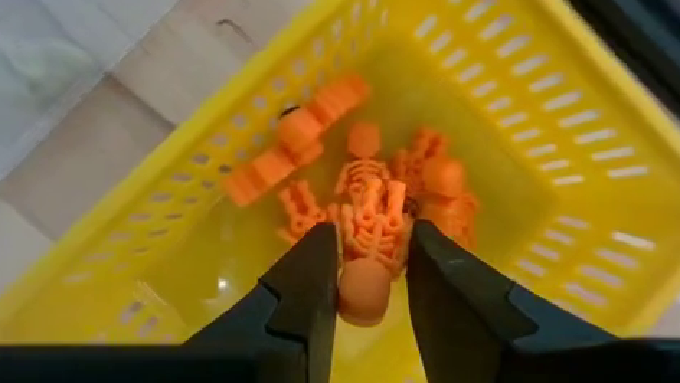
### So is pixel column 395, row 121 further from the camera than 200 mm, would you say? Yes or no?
No

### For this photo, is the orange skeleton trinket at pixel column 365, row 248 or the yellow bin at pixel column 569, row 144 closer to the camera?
The orange skeleton trinket

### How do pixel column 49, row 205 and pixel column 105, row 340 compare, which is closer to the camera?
Pixel column 105, row 340

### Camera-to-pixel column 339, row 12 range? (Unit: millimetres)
111 mm

